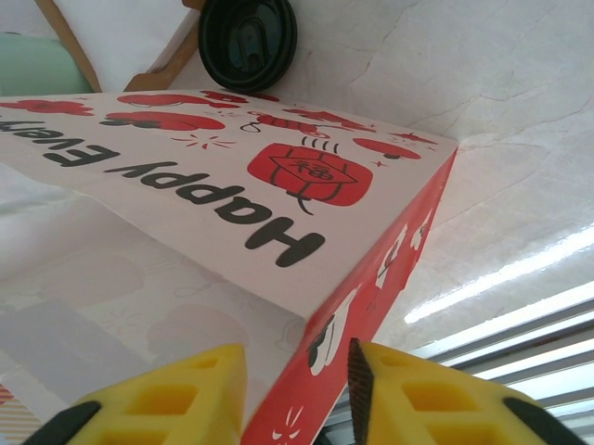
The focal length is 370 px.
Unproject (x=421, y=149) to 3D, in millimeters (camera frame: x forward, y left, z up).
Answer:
(222, -79, 45)

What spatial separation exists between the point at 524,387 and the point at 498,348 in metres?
0.043

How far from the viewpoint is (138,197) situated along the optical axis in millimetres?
97

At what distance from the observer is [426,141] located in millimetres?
255

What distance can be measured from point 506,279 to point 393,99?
0.571ft

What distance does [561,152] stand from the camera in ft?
0.832

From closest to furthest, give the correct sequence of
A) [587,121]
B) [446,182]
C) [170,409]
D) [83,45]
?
[170,409] < [587,121] < [446,182] < [83,45]

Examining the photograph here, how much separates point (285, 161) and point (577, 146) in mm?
224

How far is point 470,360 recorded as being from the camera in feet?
1.086

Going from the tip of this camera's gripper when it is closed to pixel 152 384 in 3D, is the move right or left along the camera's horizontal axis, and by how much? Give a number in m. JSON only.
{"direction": "left", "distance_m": 0.028}

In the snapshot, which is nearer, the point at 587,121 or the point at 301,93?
the point at 587,121

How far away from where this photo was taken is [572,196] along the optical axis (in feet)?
0.846

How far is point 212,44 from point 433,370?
0.338m

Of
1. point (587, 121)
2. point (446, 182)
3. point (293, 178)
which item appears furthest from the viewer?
point (446, 182)

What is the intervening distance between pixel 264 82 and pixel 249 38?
4.2cm

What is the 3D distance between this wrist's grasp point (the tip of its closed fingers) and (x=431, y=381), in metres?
0.035

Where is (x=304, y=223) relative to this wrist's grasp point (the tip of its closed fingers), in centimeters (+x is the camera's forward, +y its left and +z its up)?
(0.6, -0.2, 3.5)

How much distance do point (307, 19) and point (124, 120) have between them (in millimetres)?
208

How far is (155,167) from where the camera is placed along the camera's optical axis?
4.66 inches

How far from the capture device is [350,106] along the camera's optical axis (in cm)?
31.4

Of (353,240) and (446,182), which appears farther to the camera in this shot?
(446,182)

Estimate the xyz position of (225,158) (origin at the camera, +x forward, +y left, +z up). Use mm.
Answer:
(139, 25, 25)

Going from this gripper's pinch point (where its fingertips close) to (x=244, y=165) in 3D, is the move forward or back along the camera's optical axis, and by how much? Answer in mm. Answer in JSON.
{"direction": "forward", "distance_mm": 41}

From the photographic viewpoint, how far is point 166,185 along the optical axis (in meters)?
0.106

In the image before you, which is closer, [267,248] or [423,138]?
[267,248]

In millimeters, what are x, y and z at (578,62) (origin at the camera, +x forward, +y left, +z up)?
(235, -186, 105)

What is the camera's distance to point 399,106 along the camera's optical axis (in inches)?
11.62
